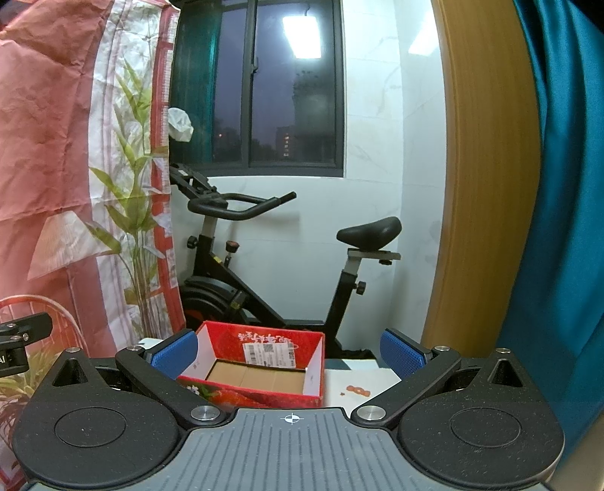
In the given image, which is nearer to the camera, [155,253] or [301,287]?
[155,253]

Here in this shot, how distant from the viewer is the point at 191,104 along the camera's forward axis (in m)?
1.402

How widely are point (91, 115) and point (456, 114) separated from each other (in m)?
0.913

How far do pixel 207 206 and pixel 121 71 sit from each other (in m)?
0.518

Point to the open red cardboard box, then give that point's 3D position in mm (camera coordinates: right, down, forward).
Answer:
(261, 368), at (-76, 273, 688)

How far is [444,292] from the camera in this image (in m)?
0.682

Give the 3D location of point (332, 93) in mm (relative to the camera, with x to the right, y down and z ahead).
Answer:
(212, -864, 1237)

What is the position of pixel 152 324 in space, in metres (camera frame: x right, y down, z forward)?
(-0.461, 0.205, 0.849)

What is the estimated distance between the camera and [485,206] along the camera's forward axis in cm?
59.8

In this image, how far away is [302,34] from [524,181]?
1.319 metres

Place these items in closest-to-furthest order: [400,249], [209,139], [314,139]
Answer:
[400,249] → [314,139] → [209,139]

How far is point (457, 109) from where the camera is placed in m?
0.545

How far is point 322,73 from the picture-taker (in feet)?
3.981

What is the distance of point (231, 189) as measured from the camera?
131.1cm

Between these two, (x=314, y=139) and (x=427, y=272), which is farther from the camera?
(x=314, y=139)

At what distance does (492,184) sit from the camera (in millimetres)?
577

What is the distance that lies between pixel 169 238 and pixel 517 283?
103.9 centimetres

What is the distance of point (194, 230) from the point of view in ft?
4.502
